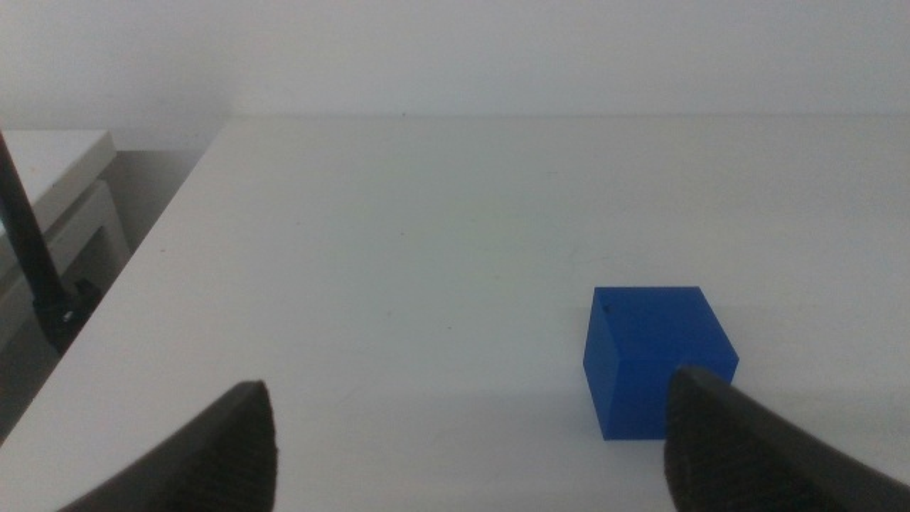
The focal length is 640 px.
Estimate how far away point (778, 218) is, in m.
0.460
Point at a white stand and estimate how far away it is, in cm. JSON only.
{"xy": [59, 179], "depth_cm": 50.2}
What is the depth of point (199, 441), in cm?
9.3
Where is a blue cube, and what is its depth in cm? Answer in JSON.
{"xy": [657, 360], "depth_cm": 26.7}
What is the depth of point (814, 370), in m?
0.330
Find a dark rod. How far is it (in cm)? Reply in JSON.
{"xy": [30, 233], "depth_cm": 42.4}
